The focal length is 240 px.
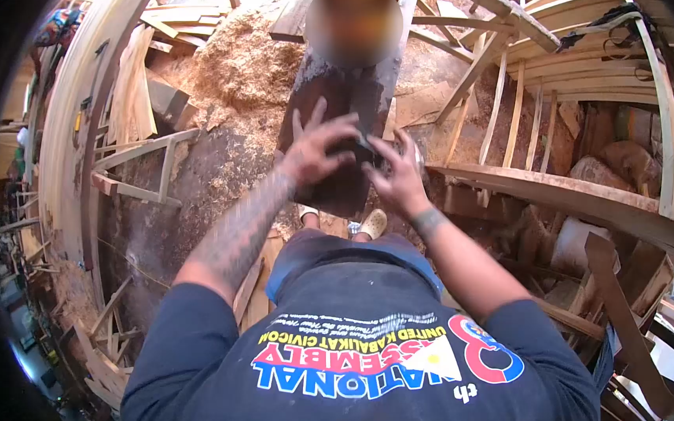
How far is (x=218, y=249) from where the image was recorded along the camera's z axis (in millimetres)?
338

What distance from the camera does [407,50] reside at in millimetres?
1400

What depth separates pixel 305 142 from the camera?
1.472ft

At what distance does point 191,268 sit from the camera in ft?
1.003

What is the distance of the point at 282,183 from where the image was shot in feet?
1.429

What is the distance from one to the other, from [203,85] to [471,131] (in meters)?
1.984

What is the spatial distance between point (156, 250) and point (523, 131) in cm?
329.4

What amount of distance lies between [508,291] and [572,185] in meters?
0.510

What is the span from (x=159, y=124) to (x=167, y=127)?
0.084 m

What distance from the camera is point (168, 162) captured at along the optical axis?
1.231 meters

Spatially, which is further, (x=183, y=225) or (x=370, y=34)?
(x=183, y=225)

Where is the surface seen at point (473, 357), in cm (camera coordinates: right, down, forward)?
(12.3, 13.7, 16.6)

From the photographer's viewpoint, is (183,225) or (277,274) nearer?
(277,274)

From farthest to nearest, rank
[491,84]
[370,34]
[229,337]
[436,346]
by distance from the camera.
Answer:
[491,84], [370,34], [229,337], [436,346]

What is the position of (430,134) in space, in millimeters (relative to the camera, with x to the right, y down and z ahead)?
(598, -496, 1429)

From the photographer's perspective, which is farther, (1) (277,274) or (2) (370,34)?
(1) (277,274)

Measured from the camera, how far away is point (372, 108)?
1.604 ft

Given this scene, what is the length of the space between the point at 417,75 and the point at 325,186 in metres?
1.352

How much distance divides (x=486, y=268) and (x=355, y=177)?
299 millimetres

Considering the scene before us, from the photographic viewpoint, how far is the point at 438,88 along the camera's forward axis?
4.547ft

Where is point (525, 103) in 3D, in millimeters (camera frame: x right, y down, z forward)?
(1711, -1019, 1564)

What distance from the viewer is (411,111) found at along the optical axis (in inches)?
55.14

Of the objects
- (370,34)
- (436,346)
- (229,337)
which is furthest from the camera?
(370,34)
